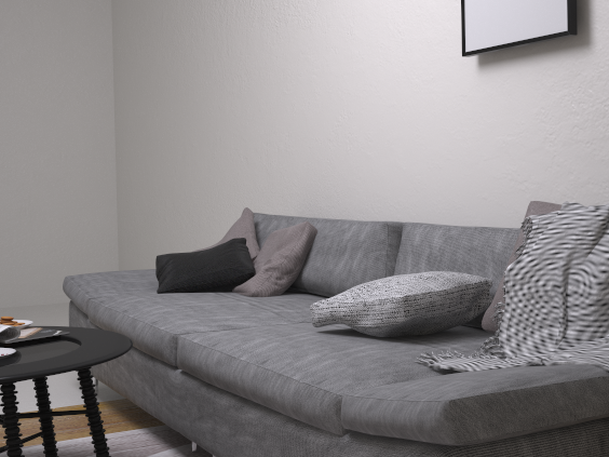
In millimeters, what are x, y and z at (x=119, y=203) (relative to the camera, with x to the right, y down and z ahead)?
(-1480, -201, 7772)

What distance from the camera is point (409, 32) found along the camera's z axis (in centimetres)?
388

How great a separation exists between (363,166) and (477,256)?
4.48 feet

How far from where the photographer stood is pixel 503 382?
1.84m

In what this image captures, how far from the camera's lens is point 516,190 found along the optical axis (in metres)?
3.31

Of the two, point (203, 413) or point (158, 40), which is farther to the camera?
point (158, 40)

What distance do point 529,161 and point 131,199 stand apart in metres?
4.72

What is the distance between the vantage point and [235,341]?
2.82 meters

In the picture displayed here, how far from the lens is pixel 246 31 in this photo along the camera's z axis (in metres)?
5.36

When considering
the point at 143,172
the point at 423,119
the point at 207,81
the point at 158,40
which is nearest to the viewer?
the point at 423,119

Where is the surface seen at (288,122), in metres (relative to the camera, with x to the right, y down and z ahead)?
(-0.08, -0.55, 4.93)

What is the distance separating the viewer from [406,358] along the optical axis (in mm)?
2371

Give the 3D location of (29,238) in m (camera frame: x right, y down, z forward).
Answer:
(-2.12, 0.07, 7.54)

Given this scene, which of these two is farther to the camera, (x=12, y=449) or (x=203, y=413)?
(x=203, y=413)

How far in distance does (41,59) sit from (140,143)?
3.65ft

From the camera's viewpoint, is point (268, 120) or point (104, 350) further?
point (268, 120)

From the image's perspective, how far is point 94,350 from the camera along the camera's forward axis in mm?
2722

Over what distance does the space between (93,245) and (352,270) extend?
458 cm

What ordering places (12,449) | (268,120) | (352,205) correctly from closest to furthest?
(12,449) → (352,205) → (268,120)

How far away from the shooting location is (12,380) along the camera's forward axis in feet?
7.86

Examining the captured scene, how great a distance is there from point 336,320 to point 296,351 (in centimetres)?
24

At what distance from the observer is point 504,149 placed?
3.36 meters

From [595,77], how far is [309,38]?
2006 mm
